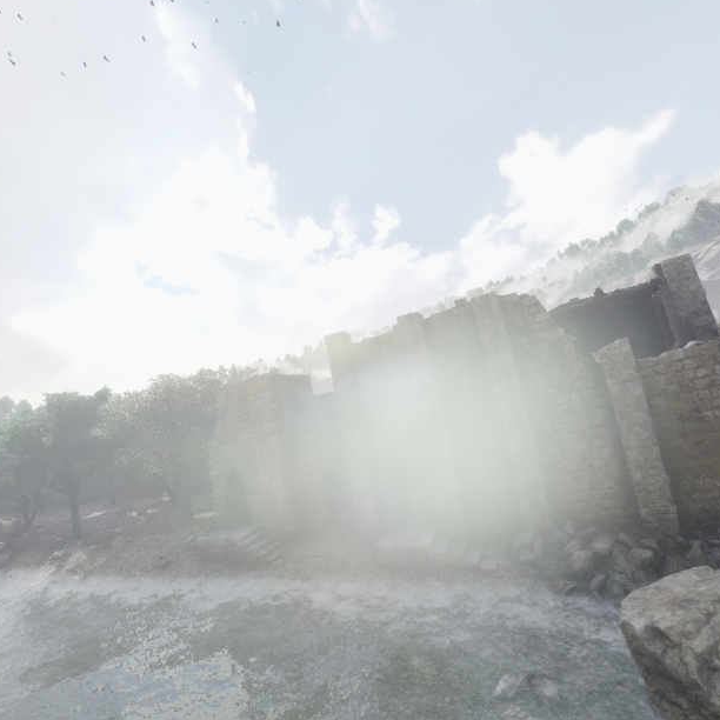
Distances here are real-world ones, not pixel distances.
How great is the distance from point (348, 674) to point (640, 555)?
1253cm

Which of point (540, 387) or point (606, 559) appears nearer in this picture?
point (606, 559)

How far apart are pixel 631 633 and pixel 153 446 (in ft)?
98.7

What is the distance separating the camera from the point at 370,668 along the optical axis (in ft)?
44.0

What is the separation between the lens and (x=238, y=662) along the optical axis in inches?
583

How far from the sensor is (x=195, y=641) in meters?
16.6

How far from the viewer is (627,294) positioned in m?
22.9

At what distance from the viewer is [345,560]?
2083 cm

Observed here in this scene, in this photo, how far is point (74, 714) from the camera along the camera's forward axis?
1336 centimetres

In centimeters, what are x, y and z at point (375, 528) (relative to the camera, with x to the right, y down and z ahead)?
(92, 991, 2191)

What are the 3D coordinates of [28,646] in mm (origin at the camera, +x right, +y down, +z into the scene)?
(-16239, 14074, 18292)

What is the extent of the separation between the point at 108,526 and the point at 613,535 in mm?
36806

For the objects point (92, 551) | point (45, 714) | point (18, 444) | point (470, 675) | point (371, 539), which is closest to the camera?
point (470, 675)

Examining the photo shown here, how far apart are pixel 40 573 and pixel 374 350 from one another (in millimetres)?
28138

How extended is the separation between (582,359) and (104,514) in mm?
43885

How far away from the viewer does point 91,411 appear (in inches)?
1271

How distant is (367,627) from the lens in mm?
15618

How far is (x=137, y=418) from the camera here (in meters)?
28.3

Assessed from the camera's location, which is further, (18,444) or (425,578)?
(18,444)

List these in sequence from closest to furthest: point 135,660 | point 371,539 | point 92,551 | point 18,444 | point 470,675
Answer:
1. point 470,675
2. point 135,660
3. point 371,539
4. point 92,551
5. point 18,444

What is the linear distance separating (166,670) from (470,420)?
17468mm

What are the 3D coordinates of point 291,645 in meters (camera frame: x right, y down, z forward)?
(-2.84, 11.78, 15.38)

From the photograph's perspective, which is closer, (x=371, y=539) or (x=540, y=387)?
(x=540, y=387)
